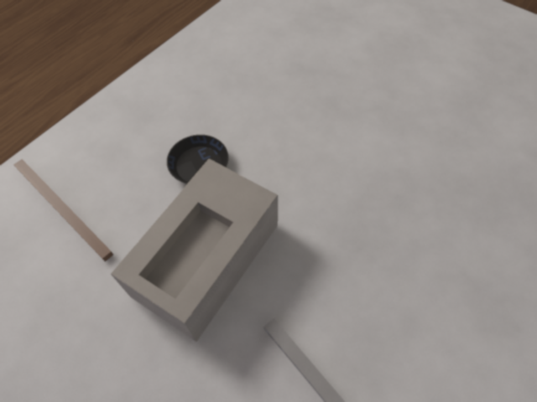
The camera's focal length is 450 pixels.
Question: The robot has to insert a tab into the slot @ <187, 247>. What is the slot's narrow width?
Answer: 0.034 metres

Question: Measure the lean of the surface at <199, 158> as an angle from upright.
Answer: 90 deg

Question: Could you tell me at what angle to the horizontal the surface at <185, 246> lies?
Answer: 0 deg

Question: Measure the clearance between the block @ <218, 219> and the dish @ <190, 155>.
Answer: 0.005 metres

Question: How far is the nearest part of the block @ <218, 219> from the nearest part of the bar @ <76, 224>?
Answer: 0.038 metres

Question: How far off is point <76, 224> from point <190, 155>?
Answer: 0.123 metres

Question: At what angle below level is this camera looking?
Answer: 59 deg

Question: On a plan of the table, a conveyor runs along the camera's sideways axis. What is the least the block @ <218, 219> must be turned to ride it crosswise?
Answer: 34 deg

